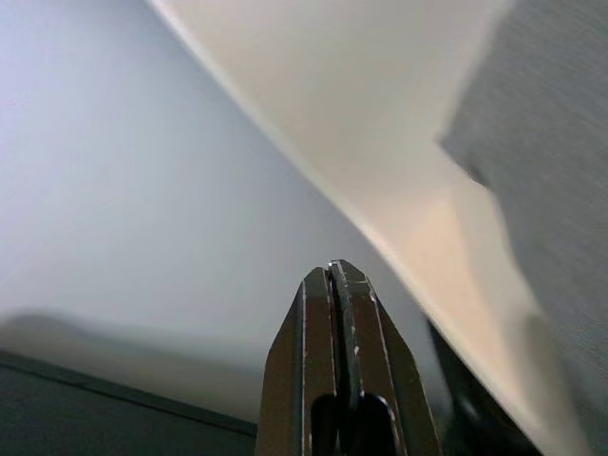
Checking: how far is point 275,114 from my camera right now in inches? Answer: 14.7
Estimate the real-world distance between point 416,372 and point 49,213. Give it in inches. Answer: 19.1
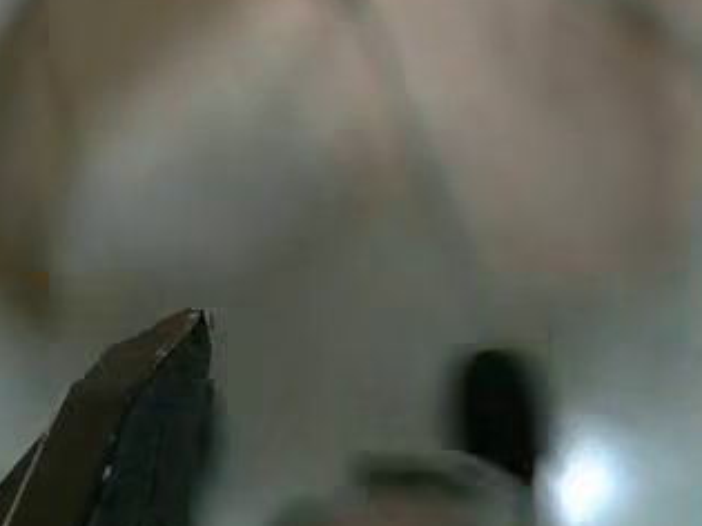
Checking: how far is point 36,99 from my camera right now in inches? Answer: 32.0
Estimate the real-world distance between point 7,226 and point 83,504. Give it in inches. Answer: 31.1
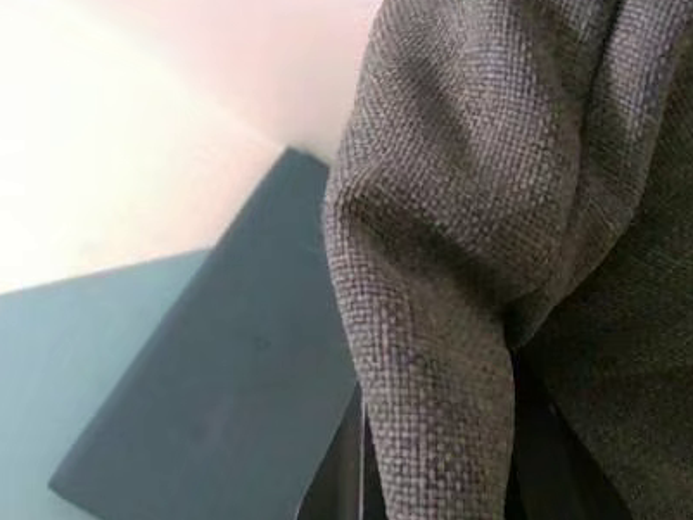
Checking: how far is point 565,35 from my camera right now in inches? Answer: 3.1
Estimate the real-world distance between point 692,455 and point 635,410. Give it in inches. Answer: 0.4
